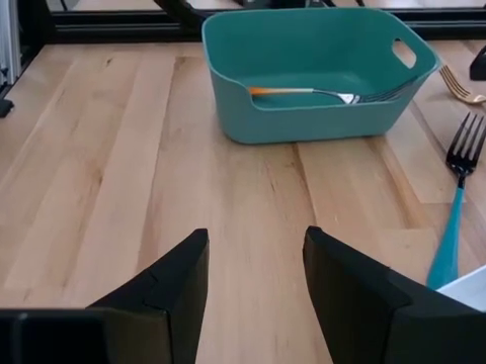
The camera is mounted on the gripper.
<question>Give the straight-line distance between the long handle located at (443, 272) and the tool tip. Tell me briefly.</question>
<answer>Around 7.6 in to the long handle located at (443, 272).</answer>
<question>What two moves in the plane normal to the approach direction would put the TCP in line with the teal tray located at (319, 49)? Tell me briefly.</question>
<answer>Approximately 3.6 in right and 2.7 in up.</answer>
<question>Forward distance along the tool axis, fingertips to the teal tray located at (319, 49)? Tell me briefly.</question>
<answer>Estimated 12.1 in.</answer>
<question>How far is the fingertip position from the blue-handled fork located at (464, 153)? Tell me briefly.</question>
<answer>Approximately 12.0 in.</answer>
